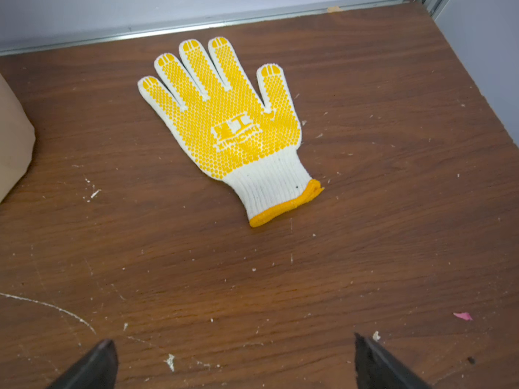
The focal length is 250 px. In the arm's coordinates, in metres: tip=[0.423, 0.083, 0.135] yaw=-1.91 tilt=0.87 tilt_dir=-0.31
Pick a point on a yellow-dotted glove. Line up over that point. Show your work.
Yellow-dotted glove: pixel (237, 135)
Spot straight below the gripper: (234, 340)
Offset right in the picture ≈ 0.005 m
Offset up in the picture ≈ 0.178 m
Picture right, in the arm's axes = (cos(yaw), sin(yaw)) = (cos(-1.91), sin(-1.91)) = (-0.333, -0.943)
Picture up, in the arm's axes = (-sin(yaw), cos(yaw)) = (0.943, -0.333)
Move = offset right × picture right + offset up × picture up = 0.005 × (-0.333, -0.943) + 0.178 × (0.943, -0.333) = (0.166, -0.064) m
Target = tip + move = (0.423, 0.083) + (0.166, -0.064) = (0.589, 0.019) m
Length of the move = √(0.166² + (-0.064)²) = 0.178 m
Lined up already (within 0.02 m)? 0.178 ≥ 0.02, so no
